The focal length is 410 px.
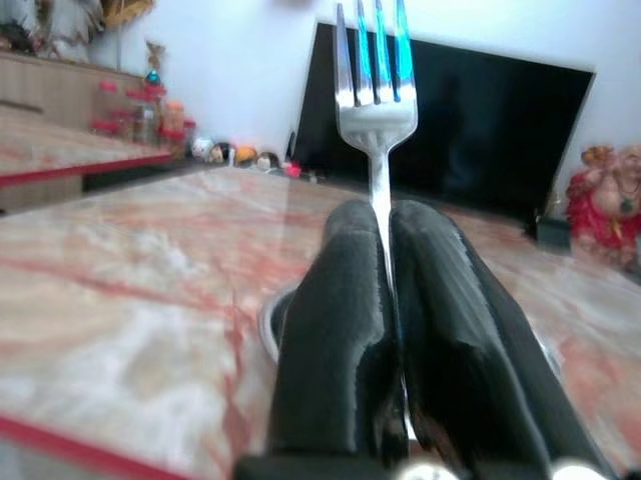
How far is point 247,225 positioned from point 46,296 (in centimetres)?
29.5

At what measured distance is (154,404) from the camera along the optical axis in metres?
0.225

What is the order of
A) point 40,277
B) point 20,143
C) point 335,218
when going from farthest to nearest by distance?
point 20,143 → point 40,277 → point 335,218

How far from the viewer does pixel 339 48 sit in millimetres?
125

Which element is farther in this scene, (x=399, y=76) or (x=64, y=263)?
(x=64, y=263)

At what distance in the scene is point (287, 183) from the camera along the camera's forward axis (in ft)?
3.060

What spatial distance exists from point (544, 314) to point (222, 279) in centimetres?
36.1

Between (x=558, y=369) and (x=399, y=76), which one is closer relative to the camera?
(x=399, y=76)

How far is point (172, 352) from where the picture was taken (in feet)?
0.893

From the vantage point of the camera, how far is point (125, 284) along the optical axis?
35.1 cm

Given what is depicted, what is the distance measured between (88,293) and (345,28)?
0.984 ft

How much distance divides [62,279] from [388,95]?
1.096 feet

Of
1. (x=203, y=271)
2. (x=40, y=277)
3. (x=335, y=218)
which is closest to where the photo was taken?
(x=335, y=218)

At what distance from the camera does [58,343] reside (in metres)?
0.258

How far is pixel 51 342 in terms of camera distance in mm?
258

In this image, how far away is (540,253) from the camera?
77.3cm

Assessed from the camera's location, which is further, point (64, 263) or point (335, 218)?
point (64, 263)

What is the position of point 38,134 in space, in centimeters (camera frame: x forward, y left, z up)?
(98.6, 69.5, 25.4)

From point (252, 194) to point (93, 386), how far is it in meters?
0.576

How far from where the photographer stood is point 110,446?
0.193m

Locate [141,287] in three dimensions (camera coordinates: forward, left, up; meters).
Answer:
(0.350, 0.156, -0.044)

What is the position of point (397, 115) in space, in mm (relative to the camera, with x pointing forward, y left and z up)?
(114, -22, 35)

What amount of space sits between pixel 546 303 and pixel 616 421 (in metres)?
0.222
